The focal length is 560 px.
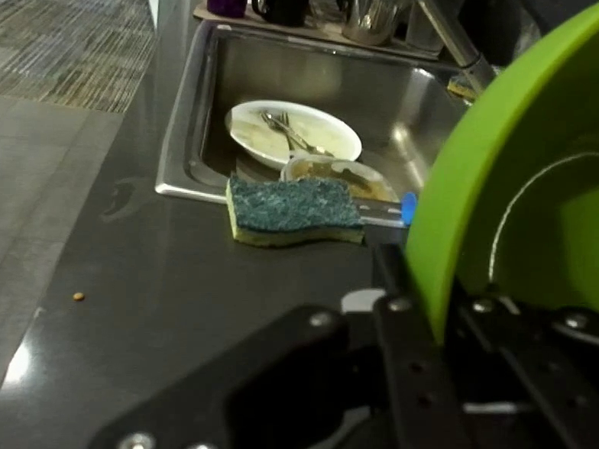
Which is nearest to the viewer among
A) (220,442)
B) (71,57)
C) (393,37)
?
(220,442)

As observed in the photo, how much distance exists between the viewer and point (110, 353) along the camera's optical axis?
328 mm

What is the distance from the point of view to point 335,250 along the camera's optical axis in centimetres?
45.7

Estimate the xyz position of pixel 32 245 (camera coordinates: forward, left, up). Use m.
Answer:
(1.662, 0.782, -0.062)

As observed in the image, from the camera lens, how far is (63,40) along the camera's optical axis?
3.169 meters

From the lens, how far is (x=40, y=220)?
5.803 ft

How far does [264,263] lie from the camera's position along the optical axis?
1.396ft

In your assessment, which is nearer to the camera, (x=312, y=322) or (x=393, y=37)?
(x=312, y=322)

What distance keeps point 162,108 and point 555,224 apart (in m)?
0.494

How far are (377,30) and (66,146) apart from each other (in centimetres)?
156.5

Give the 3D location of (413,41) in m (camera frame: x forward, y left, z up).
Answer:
(1.047, -0.214, 0.343)

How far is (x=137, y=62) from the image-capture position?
308.6cm

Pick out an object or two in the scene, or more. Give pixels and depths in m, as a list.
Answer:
- sponge (293, 205): 0.463 m

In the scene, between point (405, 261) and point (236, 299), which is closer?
point (405, 261)

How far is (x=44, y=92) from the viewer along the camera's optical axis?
254.4 cm

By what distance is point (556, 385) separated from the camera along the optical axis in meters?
0.092

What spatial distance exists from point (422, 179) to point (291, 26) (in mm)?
383

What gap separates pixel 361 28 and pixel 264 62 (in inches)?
7.90
